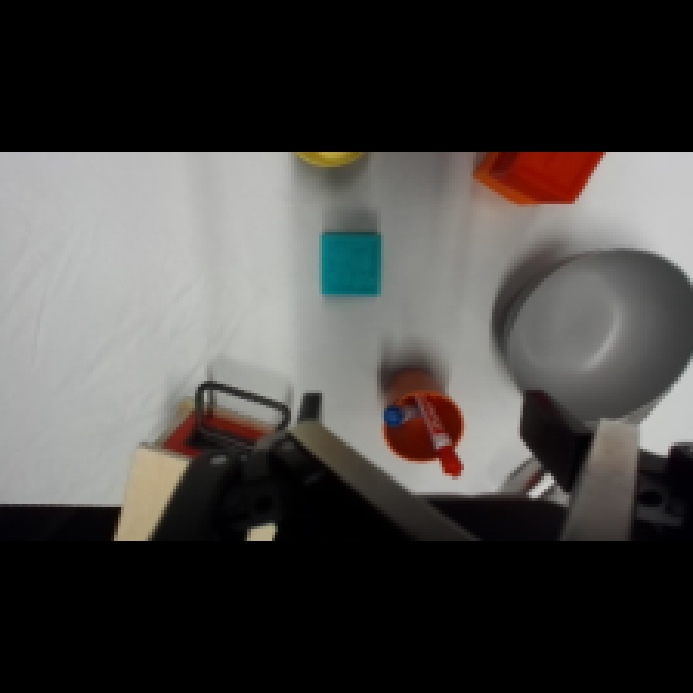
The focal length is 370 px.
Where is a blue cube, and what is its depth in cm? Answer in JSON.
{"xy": [351, 261], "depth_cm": 34.4}
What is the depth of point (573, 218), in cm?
37.5
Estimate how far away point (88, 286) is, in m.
0.408
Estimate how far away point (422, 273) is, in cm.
39.6
